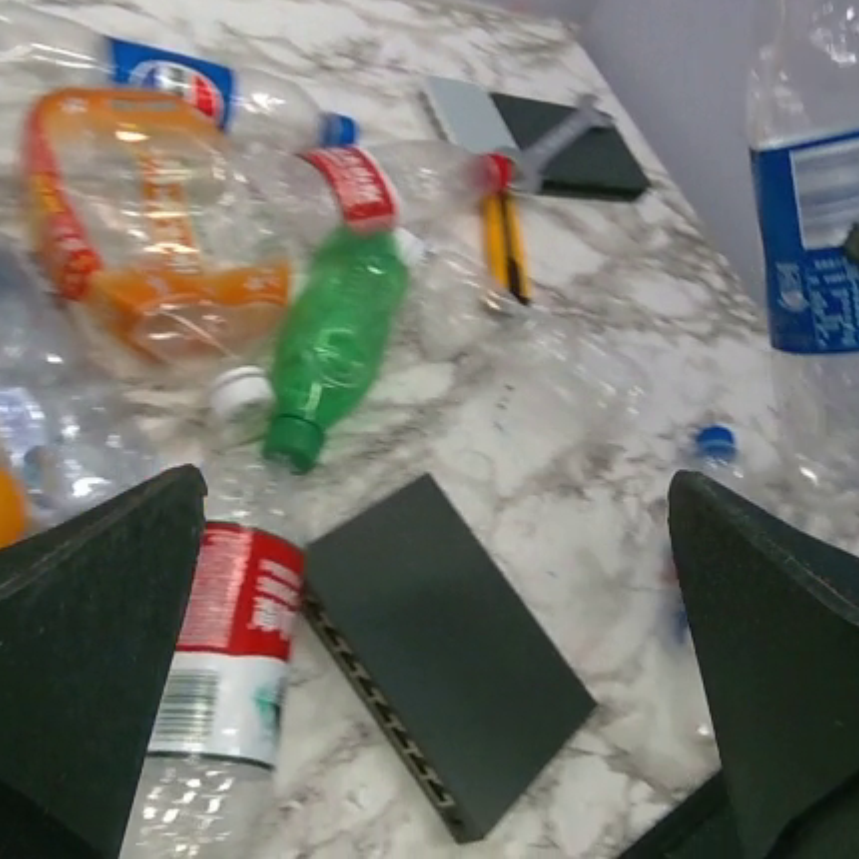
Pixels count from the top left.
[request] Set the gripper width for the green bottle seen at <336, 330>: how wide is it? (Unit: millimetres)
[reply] 57mm
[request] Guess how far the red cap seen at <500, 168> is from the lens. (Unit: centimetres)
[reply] 61.1cm
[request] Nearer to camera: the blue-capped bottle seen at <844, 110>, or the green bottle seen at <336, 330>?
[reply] the blue-capped bottle
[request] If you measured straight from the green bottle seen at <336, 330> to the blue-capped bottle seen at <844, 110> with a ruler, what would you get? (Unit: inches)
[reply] 10.5in
